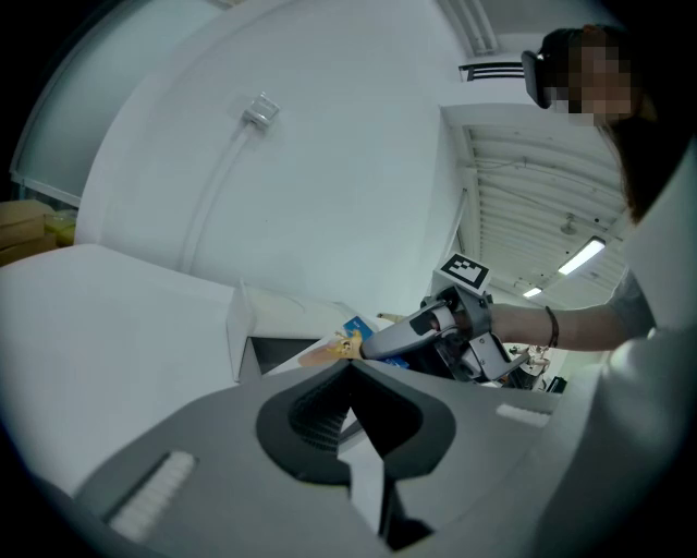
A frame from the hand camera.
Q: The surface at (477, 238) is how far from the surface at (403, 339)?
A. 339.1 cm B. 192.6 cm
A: A. 339.1 cm
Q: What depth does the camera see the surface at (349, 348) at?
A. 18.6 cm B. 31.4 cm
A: A. 18.6 cm
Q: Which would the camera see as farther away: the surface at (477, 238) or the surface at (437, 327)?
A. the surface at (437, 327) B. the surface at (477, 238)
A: B. the surface at (477, 238)
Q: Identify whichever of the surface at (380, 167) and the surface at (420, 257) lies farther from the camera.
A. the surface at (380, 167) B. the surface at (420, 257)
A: B. the surface at (420, 257)
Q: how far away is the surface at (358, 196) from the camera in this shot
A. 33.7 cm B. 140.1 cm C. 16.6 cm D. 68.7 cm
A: D. 68.7 cm
